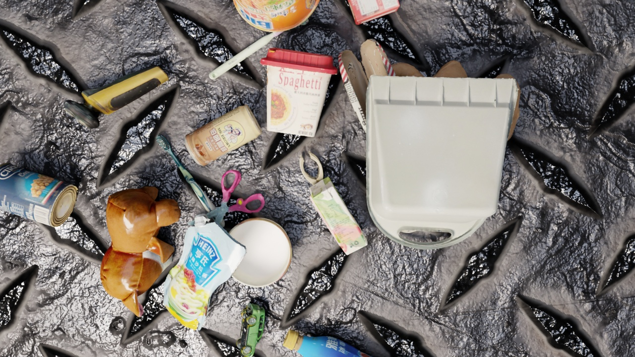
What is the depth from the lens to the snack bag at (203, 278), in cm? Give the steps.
Edges: (224, 229), (172, 315)
Physical size across the line of sight ≈ 16.3 cm
Size in pixels = √((224 − 172)² + (315 − 229)²) = 100 px
Focal length ≈ 460 px
Depth = focal length × physical size ÷ size in pixels = 460 × 16.3 ÷ 100 = 75.0 cm
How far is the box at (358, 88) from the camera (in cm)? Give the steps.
Edges: (372, 39), (365, 130)
Physical size across the line of sight ≈ 14.8 cm
Size in pixels = √((372 − 365)² + (130 − 39)²) = 91 px
Depth = focal length × physical size ÷ size in pixels = 460 × 14.8 ÷ 91 = 74.8 cm
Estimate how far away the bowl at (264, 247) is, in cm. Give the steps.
Edges: (260, 217), (260, 286)
Physical size across the line of sight ≈ 11.6 cm
Size in pixels = 286 − 217 = 69 px
Depth = focal length × physical size ÷ size in pixels = 460 × 11.6 ÷ 69 = 77.3 cm
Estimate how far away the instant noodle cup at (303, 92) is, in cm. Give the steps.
Edges: (298, 51), (298, 135)
Physical size across the line of sight ≈ 13.4 cm
Size in pixels = 135 − 51 = 84 px
Depth = focal length × physical size ÷ size in pixels = 460 × 13.4 ÷ 84 = 73.4 cm
